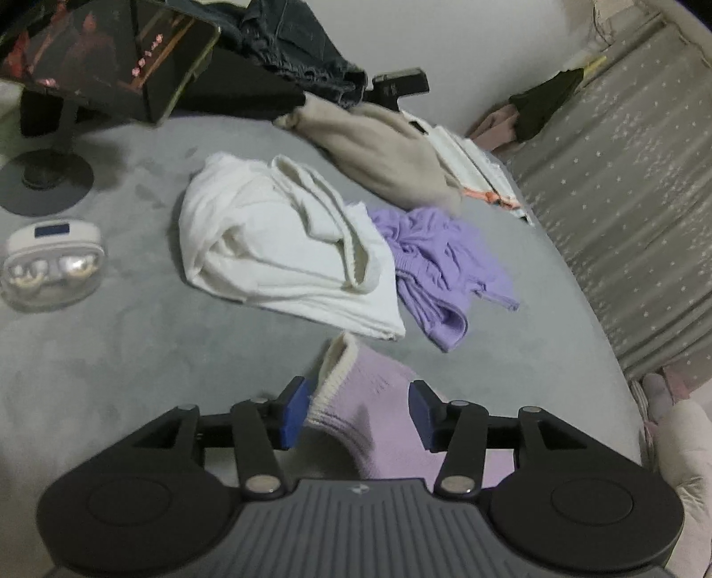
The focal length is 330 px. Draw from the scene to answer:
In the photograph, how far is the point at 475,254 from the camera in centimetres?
42.5

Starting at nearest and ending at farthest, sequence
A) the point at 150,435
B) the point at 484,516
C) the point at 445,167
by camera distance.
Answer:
1. the point at 484,516
2. the point at 150,435
3. the point at 445,167

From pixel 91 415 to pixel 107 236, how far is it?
99 millimetres

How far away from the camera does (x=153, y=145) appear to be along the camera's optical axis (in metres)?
0.193

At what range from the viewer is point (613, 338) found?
1.785 m

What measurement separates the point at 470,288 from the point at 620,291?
2.102 metres

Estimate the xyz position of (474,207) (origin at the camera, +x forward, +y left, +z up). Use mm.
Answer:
(641, -241, 210)

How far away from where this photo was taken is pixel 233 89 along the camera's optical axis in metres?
0.240

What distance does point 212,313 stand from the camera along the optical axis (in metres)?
0.166

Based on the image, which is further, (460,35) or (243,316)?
(460,35)

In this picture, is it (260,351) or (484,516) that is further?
(260,351)

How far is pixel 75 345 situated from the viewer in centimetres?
10.8

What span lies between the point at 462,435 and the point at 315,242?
6.58 inches

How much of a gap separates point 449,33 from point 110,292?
179.2cm

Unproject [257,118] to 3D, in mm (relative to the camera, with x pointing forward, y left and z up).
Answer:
(299, 107, 202)

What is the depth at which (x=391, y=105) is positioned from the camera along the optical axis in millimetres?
397

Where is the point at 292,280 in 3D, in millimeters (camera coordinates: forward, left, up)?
(199, 40, 17)

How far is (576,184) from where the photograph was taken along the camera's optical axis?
178.4cm

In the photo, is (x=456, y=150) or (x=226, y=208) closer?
(x=226, y=208)

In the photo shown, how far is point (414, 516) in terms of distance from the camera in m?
0.052

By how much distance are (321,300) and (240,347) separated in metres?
0.066

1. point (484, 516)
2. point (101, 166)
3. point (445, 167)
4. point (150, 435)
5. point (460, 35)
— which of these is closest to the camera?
point (484, 516)

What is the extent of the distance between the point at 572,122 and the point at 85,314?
259.1 cm
